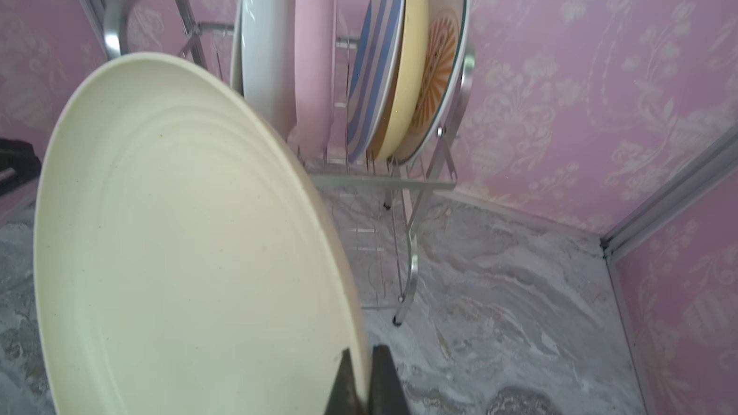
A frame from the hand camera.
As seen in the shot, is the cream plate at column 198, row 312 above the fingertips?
Yes.

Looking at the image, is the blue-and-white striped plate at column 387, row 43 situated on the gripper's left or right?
My answer: right.

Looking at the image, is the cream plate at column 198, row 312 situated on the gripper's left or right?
My answer: left.

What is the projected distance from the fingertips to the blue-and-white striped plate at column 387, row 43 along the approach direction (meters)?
0.220 meters ahead.

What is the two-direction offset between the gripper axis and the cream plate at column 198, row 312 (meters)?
The sideways and vertical offset from the gripper's axis to the cream plate at column 198, row 312 is 0.074 meters left and 0.024 meters down.

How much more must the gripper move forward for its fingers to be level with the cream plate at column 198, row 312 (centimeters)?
Around 4.0 centimeters forward.

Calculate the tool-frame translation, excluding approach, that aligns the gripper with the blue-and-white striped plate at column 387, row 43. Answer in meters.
Move the gripper 0.019 meters right and 0.068 meters up.

